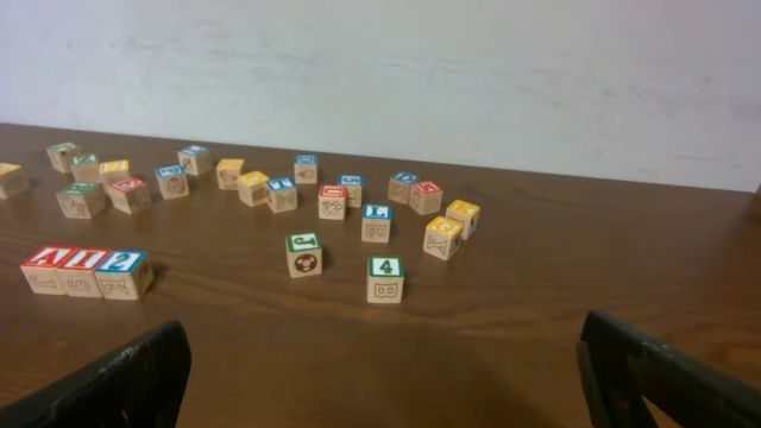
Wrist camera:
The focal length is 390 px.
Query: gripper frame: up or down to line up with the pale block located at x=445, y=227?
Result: down
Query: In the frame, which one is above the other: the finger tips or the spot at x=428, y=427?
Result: The finger tips
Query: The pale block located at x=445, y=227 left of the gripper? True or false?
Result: False
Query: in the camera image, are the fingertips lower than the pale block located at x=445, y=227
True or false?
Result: True
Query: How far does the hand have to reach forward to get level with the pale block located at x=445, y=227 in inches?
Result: 11.2
